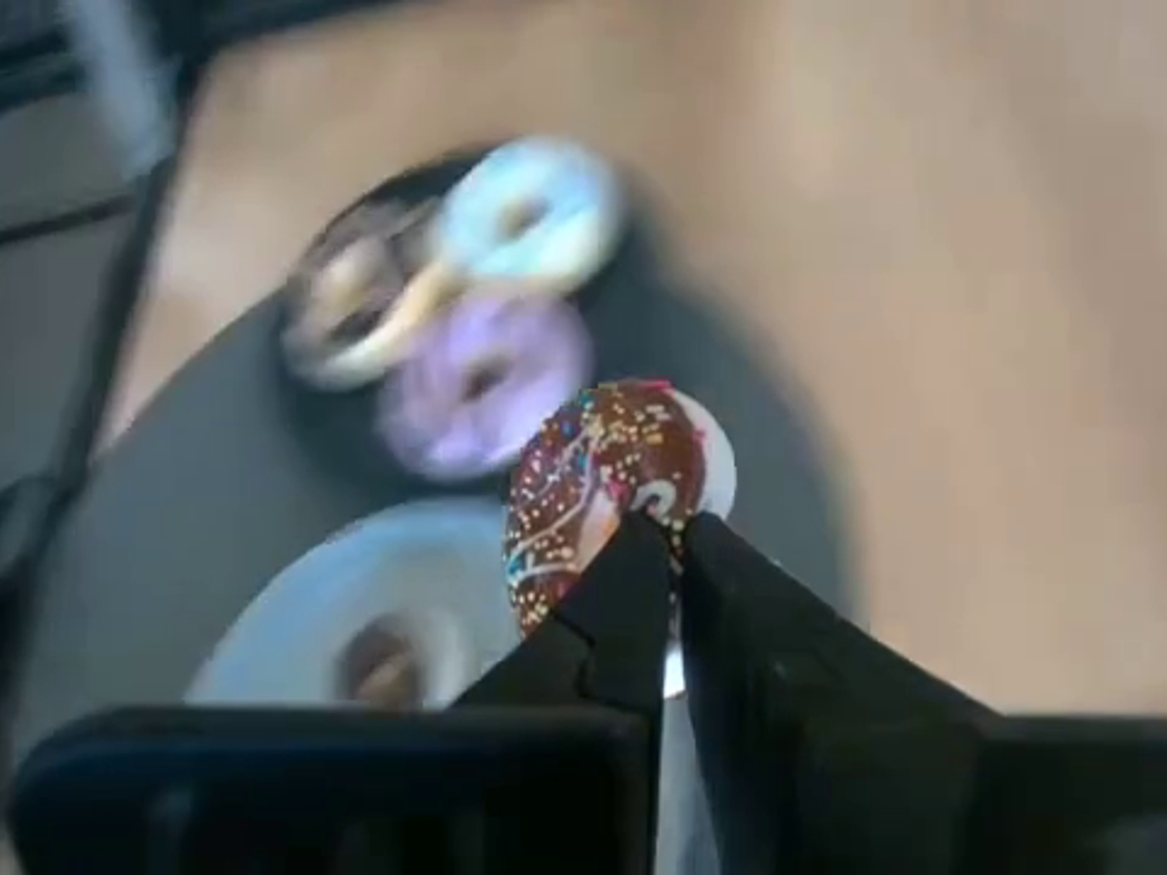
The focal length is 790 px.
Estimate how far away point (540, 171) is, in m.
0.363
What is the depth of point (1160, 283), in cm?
31.4
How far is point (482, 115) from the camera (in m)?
0.468
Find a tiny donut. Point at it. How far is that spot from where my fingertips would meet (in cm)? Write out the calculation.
Where the fingertips would meet: at (673, 568), depth: about 10.9 cm
Tiny donut: at (526, 229), depth: about 35.2 cm
Ahead = object depth - fingertip depth = 35.2 - 10.9 = 24.3 cm
Right of the fingertips: about -4.2 cm
Down from the fingertips: about -11.0 cm
Total distance = sqrt(ahead^2 + right^2 + down^2) = sqrt(24.3^2 + (-4.2)^2 + (-11.0)^2) = 27.0 cm
